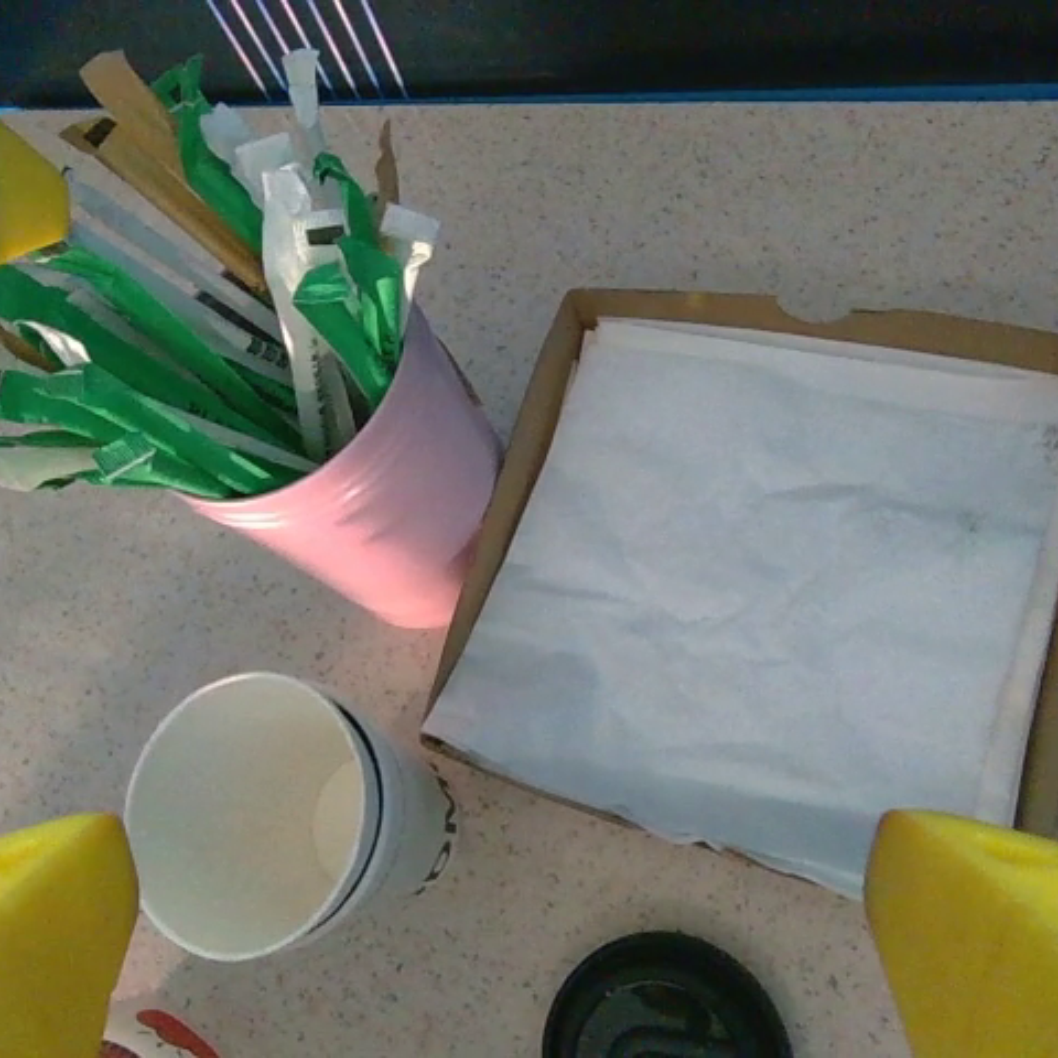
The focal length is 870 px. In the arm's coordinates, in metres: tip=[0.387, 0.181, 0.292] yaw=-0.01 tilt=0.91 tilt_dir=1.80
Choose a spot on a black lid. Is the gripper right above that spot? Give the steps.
Black lid: at (664, 1003)
Where the gripper would land: (704, 897)
Gap right in the image ≈ -0.016 m
Gap up in the image ≈ -0.036 m
Image right, in the arm's axes = (cos(yaw), sin(yaw)) = (cos(-0.01), sin(-0.01)) = (1.000, -0.010)
Image up, in the arm's axes = (-sin(yaw), cos(yaw)) = (0.010, 1.000)
Move = gap right · image right + gap up · image up = -0.016 · (1.000, -0.010) + (-0.036) · (0.010, 1.000) = (-0.016, -0.036) m
Target = tip + move = (0.387, 0.181) + (-0.016, -0.036) = (0.371, 0.145) m
Length of the move = √((-0.016)² + (-0.036)²) = 0.039 m
Lined up (within 0.02 m)? 0.039 ≥ 0.02, so no
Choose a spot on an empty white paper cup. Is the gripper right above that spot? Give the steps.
Empty white paper cup: at (274, 818)
Where the gripper would land: (704, 897)
Gap right in the image ≈ -0.162 m
Gap up in the image ≈ 0.029 m
Image right, in the arm's axes = (cos(yaw), sin(yaw)) = (cos(-0.01), sin(-0.01)) = (1.000, -0.010)
Image up, in the arm's axes = (-sin(yaw), cos(yaw)) = (0.010, 1.000)
Move = gap right · image right + gap up · image up = -0.162 · (1.000, -0.010) + 0.029 · (0.010, 1.000) = (-0.162, 0.031) m
Target = tip + move = (0.387, 0.181) + (-0.162, 0.031) = (0.225, 0.212) m
Length of the move = √((-0.162)² + 0.031²) = 0.165 m
Lined up (within 0.02 m)? 0.165 ≥ 0.02, so no
